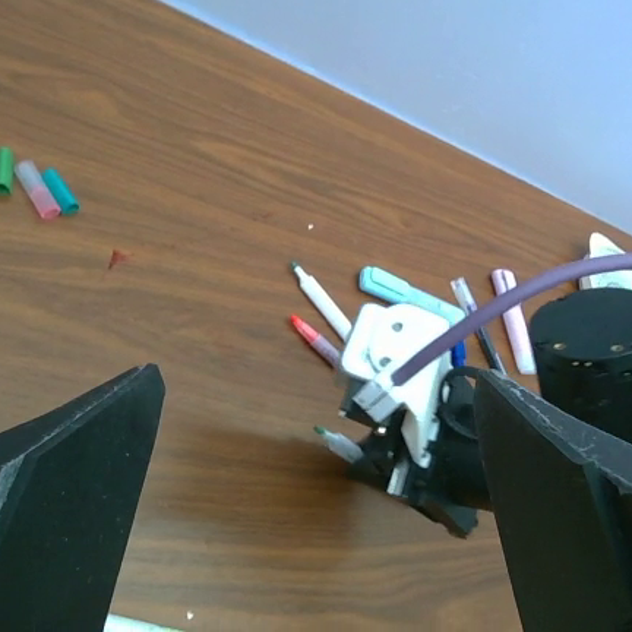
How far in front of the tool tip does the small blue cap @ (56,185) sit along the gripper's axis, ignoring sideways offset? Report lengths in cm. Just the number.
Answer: 22.2
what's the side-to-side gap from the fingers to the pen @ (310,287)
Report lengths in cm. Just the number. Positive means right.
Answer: -2.0
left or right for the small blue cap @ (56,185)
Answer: left
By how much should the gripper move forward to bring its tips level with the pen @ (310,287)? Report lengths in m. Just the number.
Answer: 0.228
